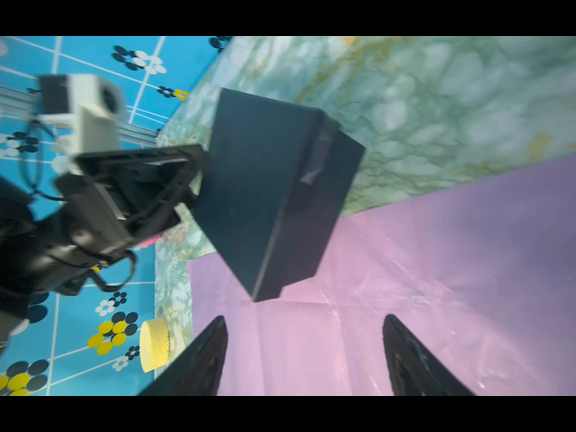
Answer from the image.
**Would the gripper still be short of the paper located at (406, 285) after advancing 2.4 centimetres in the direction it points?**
yep

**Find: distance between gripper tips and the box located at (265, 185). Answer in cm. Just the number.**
8.8

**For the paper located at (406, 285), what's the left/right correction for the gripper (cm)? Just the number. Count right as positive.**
7.9

